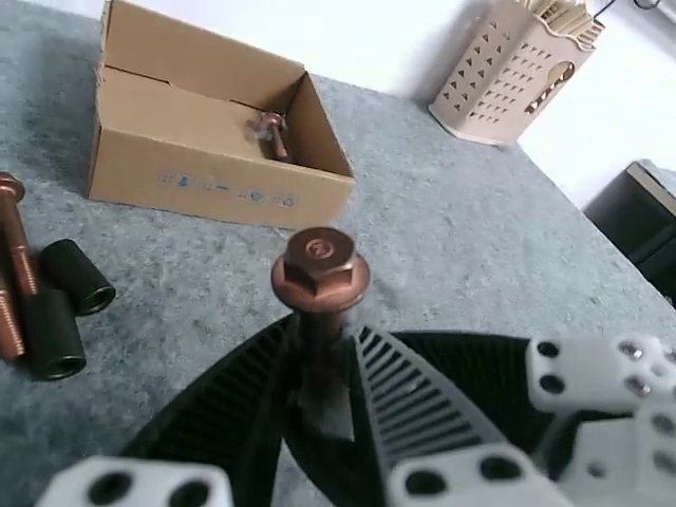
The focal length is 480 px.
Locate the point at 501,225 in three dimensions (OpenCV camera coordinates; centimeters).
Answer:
(16.2, -2.7, 47.4)

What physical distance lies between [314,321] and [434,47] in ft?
1.71

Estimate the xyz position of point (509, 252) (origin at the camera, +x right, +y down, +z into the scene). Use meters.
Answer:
(0.157, 0.000, 0.439)

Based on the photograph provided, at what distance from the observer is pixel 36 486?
0.522ft

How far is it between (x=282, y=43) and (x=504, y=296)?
0.32m

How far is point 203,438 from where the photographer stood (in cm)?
8.4

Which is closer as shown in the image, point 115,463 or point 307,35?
point 115,463

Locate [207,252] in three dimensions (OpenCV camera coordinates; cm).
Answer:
(-7.3, 0.0, 26.8)

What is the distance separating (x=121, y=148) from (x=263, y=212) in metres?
0.09

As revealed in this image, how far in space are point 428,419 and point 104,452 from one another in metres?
0.14

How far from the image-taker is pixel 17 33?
33.0cm

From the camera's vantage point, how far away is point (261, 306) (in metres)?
0.26

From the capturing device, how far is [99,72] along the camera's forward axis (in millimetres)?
262

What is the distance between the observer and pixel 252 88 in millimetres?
394

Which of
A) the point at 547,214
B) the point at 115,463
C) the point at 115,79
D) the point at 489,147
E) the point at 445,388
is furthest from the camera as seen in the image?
the point at 489,147

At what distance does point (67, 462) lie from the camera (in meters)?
0.17

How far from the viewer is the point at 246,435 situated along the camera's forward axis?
8.7cm

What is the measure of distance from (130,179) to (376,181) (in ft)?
0.73

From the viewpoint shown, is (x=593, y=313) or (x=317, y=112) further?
(x=593, y=313)

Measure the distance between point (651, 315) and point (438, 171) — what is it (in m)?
0.26

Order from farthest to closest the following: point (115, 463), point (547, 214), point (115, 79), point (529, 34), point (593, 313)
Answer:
point (547, 214) → point (529, 34) → point (593, 313) → point (115, 79) → point (115, 463)

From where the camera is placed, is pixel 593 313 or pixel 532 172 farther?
pixel 532 172

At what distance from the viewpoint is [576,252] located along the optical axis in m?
0.51
